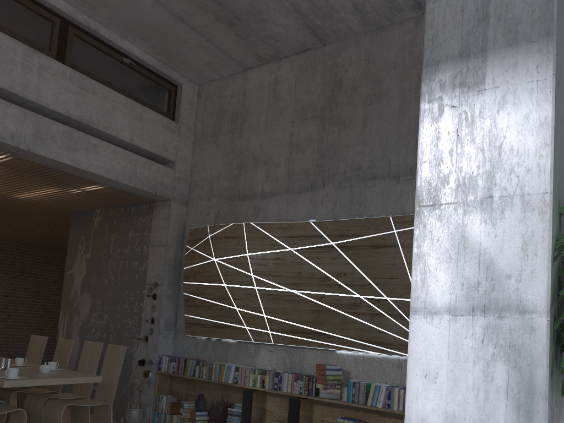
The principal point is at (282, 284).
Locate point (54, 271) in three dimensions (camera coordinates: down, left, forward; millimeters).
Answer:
(-355, 6480, 13775)

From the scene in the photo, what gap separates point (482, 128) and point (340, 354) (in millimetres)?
4181

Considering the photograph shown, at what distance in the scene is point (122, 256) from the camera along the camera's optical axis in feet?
24.5

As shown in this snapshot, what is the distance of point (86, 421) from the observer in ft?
19.2

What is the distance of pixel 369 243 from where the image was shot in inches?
213

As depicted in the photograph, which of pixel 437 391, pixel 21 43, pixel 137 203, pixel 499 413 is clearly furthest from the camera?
pixel 137 203

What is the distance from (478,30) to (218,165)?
5673 millimetres

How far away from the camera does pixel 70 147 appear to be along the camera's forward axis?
5.70m

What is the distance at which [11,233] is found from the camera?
1120 cm

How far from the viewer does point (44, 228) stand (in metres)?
10.2

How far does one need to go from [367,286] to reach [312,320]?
0.77m

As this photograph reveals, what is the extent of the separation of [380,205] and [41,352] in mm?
4775

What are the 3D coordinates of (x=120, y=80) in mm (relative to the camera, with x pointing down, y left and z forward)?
(-2692, 2130, 6386)

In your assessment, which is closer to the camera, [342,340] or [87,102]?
[342,340]

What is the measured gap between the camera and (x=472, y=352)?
1.46 m

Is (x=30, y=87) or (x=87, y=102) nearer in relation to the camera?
(x=30, y=87)

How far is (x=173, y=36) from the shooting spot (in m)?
6.16

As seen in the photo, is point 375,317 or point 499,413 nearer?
point 499,413

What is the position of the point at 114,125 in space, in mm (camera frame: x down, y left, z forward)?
(-2037, 2142, 6189)

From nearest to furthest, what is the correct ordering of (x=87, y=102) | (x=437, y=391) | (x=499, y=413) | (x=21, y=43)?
(x=499, y=413), (x=437, y=391), (x=21, y=43), (x=87, y=102)

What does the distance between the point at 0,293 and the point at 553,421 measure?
1380 centimetres

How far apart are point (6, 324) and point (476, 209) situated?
13.7m

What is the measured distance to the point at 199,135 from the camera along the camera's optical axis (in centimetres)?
727
